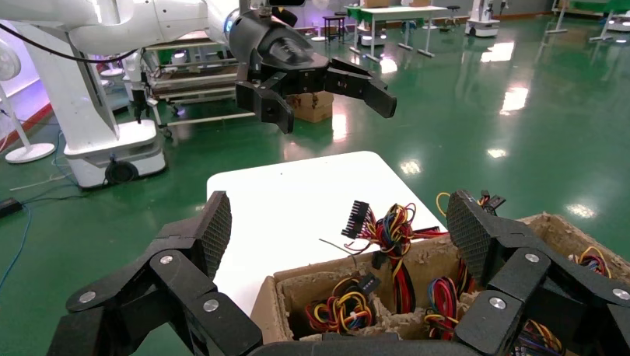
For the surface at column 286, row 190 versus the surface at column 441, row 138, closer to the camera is the surface at column 286, row 190.
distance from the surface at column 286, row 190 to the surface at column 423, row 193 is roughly 1.3 metres
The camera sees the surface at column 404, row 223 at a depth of 0.4 metres.
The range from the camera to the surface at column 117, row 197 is 2.0 metres.
